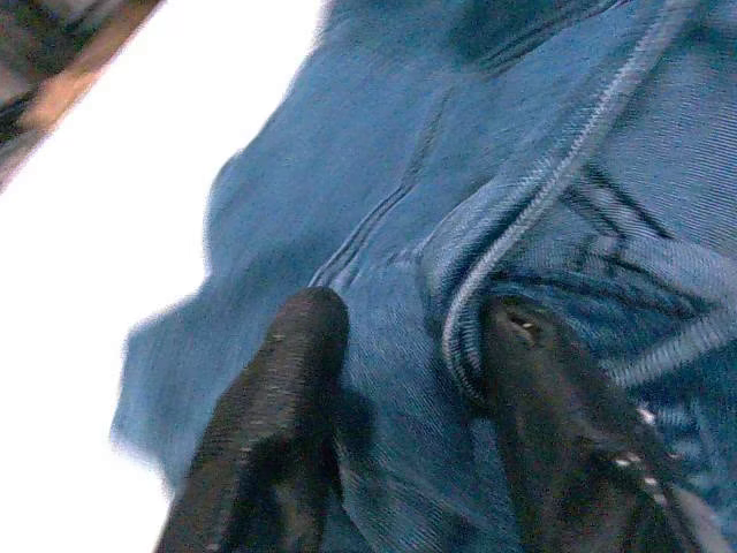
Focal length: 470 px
Prompt: Where along the depth axis is pixel (245, 83), counting from the camera?
Response: 343 millimetres

Prompt: How far are pixel (565, 532) and the denim located at (552, 116) from each other?
Response: 83 millimetres

Prompt: Next: depth of pixel (54, 396) minus depth of pixel (565, 532).
Response: 202 millimetres

Prompt: What's the depth to the denim located at (552, 116)?
Response: 104 millimetres

